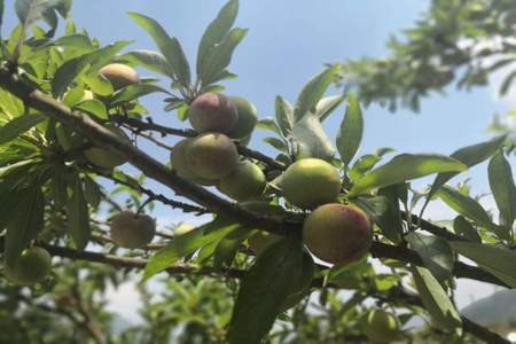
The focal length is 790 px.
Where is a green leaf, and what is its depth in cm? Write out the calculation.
Pixel: (405, 171)
Edges: (351, 188), (458, 161)
Size in pixels = √((458 − 351)² + (188 − 161)²) = 110 px
Real size ≈ 6.2 cm
Distance from the camera = focal length × real size / size in pixels = 790 × 6.2 / 110 = 44.5 cm
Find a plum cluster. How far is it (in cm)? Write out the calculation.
Pixel: (219, 147)
Edges: (209, 92), (233, 198)
Size in pixels = √((233 − 209)² + (198 − 92)²) = 109 px
Real size ≈ 7.2 cm
Distance from the camera = focal length × real size / size in pixels = 790 × 7.2 / 109 = 52.2 cm
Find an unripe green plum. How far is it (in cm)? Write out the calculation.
Pixel: (337, 233)
Edges: (303, 228), (372, 237)
Size in pixels = √((372 − 303)² + (237 − 228)²) = 70 px
Real size ≈ 3.8 cm
Distance from the camera = focal length × real size / size in pixels = 790 × 3.8 / 70 = 42.9 cm
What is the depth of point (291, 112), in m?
0.587
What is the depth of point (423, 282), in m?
0.500
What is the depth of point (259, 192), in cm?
52.0
